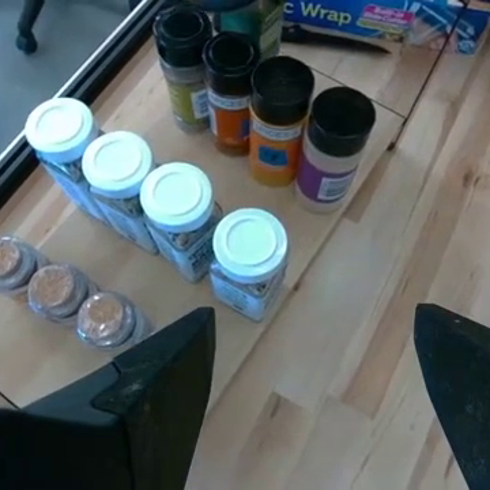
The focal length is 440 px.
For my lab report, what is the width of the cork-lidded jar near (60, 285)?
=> Approximately 38 millimetres.
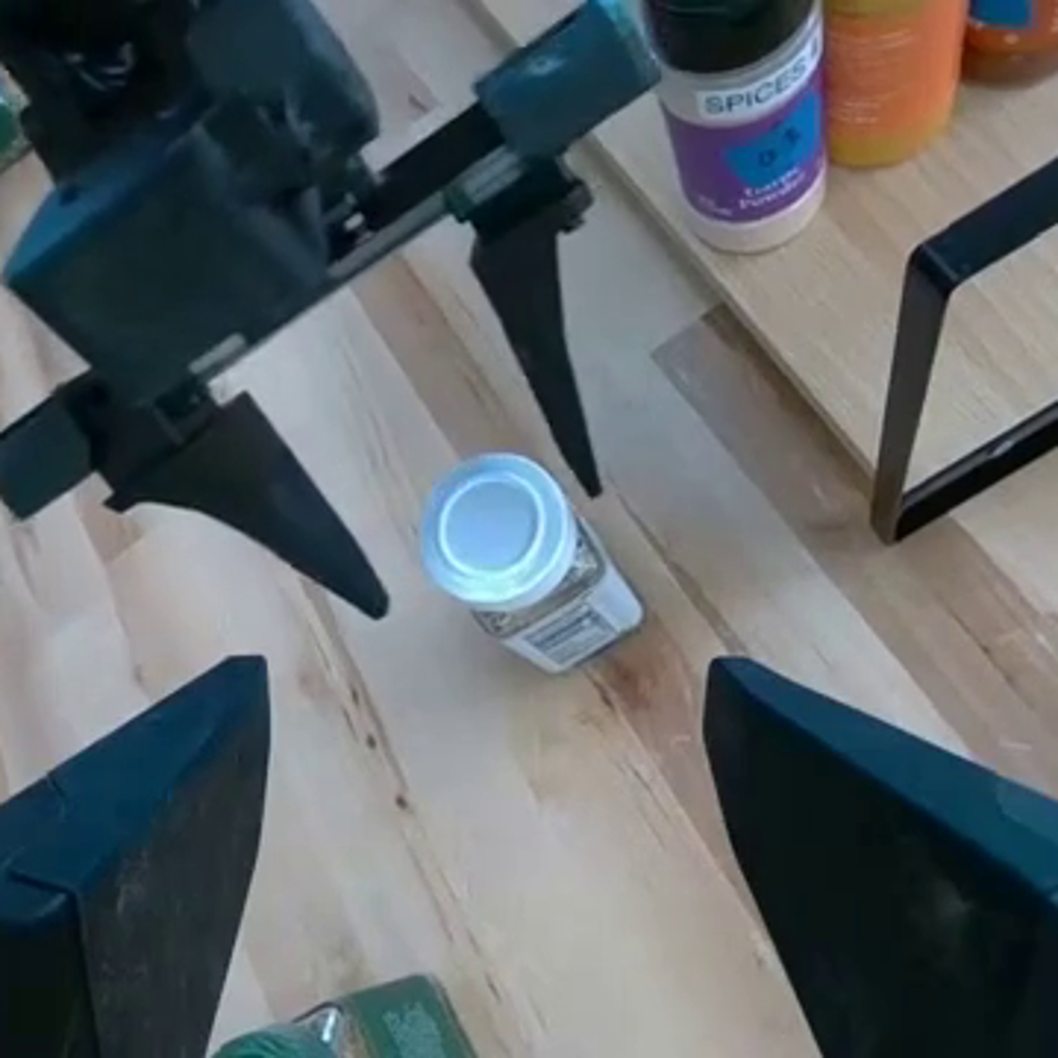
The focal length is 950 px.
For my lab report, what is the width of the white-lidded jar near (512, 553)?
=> Approximately 39 millimetres.
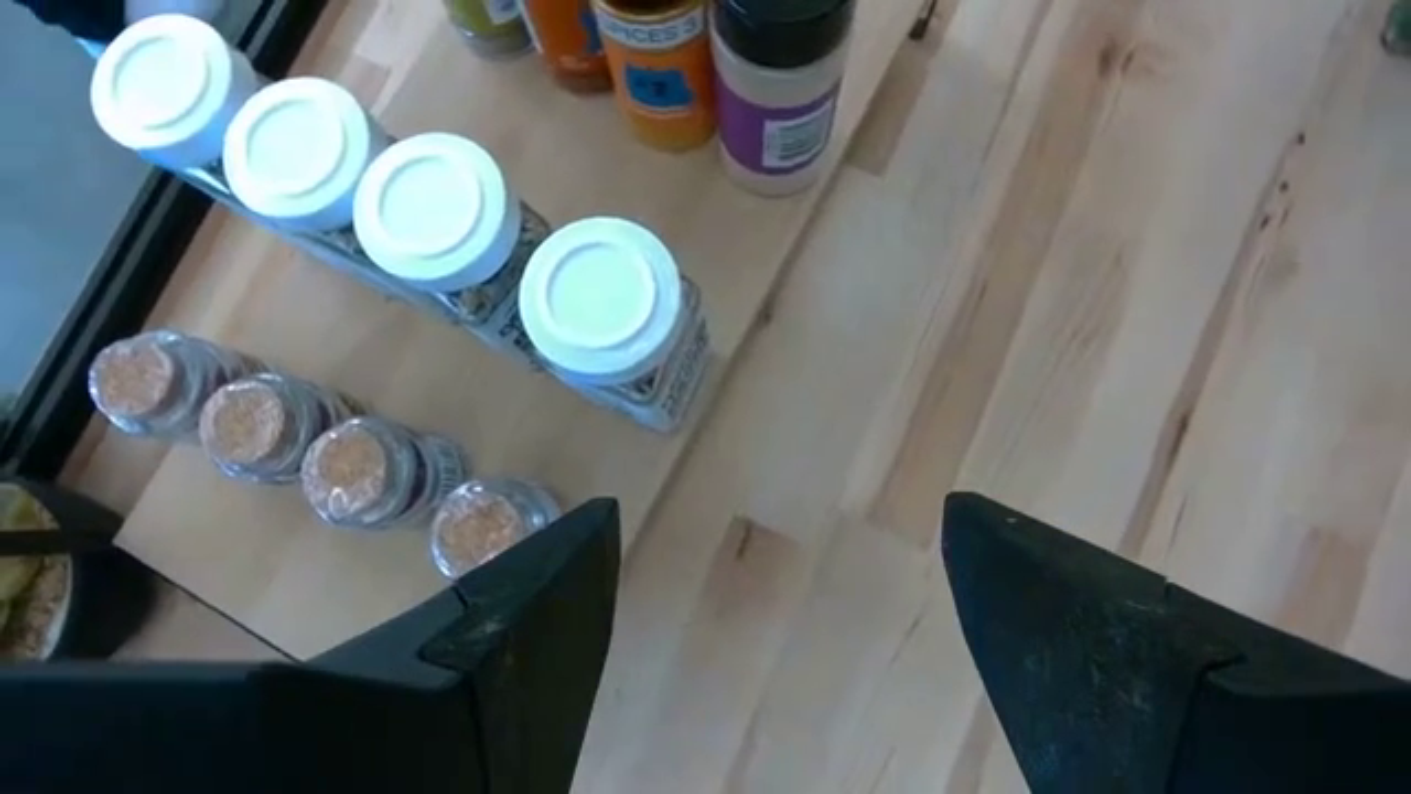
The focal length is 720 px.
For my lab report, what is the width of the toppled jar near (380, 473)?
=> Approximately 37 millimetres.
